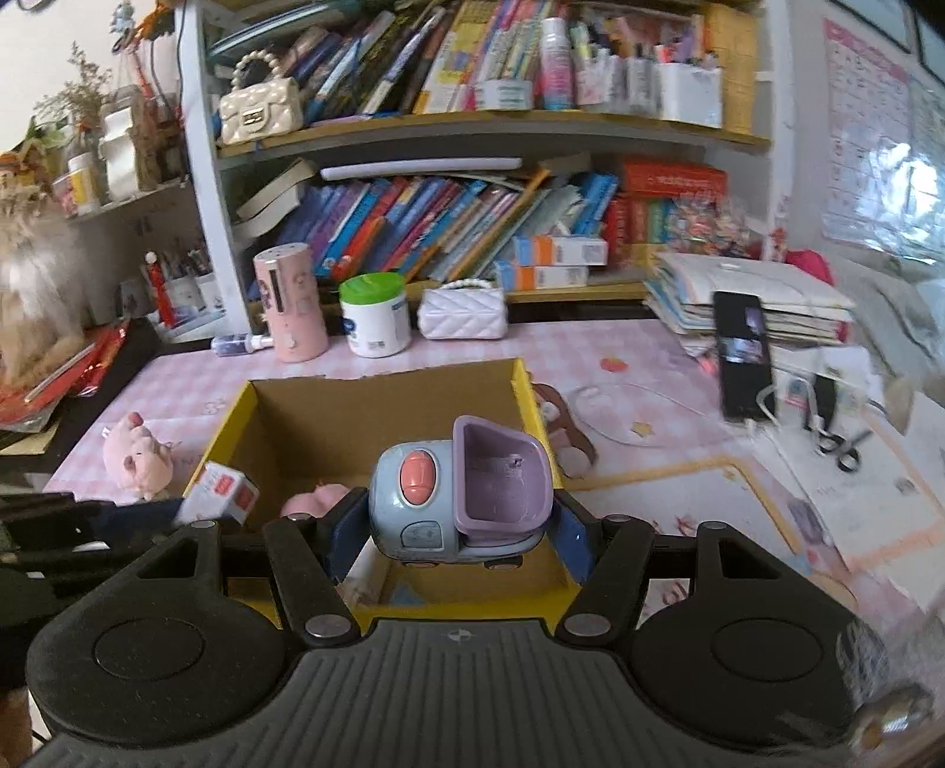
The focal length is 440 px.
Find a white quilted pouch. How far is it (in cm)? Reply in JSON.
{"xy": [464, 308], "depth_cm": 60.8}
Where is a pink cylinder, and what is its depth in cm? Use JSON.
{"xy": [283, 267], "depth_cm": 54.4}
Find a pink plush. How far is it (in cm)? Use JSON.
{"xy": [139, 465], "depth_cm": 34.6}
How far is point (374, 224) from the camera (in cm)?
67.2
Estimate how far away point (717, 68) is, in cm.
45.4
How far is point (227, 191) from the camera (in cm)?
58.3
